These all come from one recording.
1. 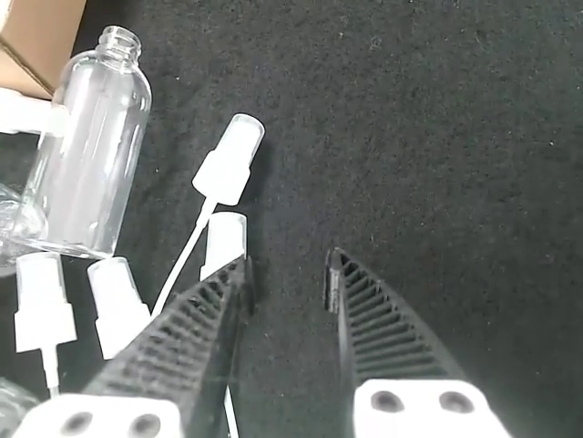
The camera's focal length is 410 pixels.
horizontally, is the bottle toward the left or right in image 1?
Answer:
left
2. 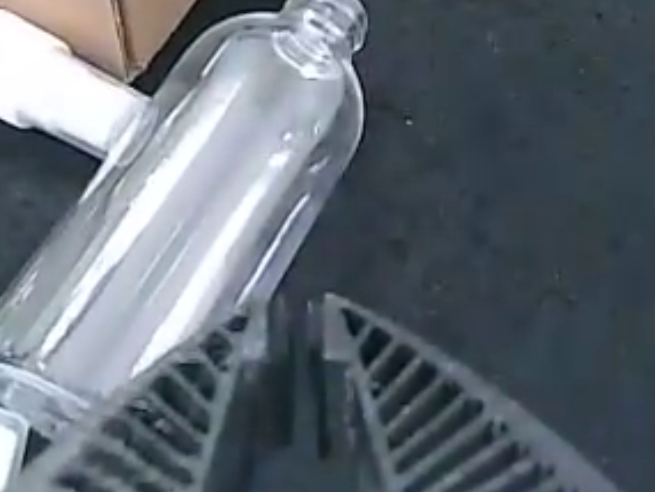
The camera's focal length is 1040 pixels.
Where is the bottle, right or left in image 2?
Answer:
left
